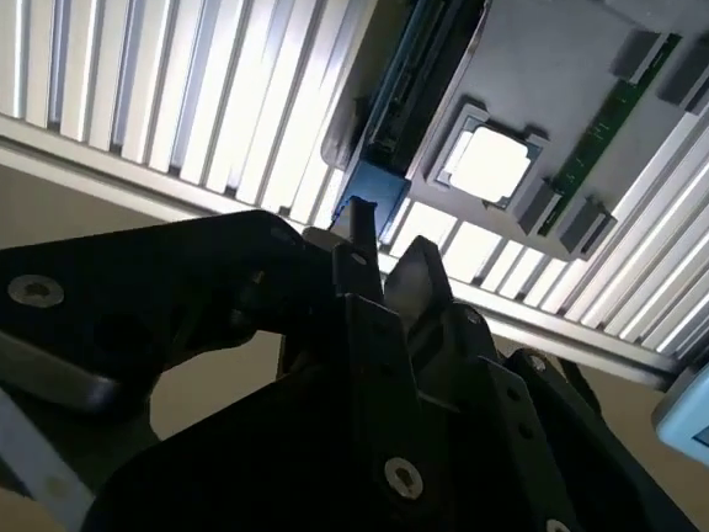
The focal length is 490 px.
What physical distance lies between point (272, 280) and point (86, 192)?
0.998ft

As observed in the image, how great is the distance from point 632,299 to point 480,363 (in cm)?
34.7

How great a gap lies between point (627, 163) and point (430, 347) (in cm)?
27.2

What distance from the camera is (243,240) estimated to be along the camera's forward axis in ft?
0.34

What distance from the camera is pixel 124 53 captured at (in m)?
0.30

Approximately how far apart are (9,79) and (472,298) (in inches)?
13.88

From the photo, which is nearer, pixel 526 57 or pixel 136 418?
pixel 136 418

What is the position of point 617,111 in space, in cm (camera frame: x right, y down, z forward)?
(15.9, -9.3, 28.8)

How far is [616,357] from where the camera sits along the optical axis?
0.42 meters

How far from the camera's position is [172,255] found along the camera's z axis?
0.09 m

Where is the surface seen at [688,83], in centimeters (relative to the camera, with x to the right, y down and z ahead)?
(19.4, -10.6, 27.4)

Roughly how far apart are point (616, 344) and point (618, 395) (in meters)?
0.17

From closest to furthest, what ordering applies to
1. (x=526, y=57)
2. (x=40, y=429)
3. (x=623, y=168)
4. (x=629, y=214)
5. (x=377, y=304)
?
(x=40, y=429) < (x=377, y=304) < (x=526, y=57) < (x=623, y=168) < (x=629, y=214)

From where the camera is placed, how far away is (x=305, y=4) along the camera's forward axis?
0.28 metres

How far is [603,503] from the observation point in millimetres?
89

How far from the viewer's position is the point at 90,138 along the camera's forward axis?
32.7 centimetres

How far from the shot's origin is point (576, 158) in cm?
30.9

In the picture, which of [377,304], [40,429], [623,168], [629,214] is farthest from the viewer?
[629,214]

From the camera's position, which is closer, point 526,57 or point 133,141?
point 526,57

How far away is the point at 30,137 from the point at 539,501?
376 mm

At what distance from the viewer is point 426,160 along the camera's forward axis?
31.9cm

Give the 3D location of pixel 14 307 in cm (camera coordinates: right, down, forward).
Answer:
(-4.6, 0.6, 6.7)

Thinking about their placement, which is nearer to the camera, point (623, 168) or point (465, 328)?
point (465, 328)
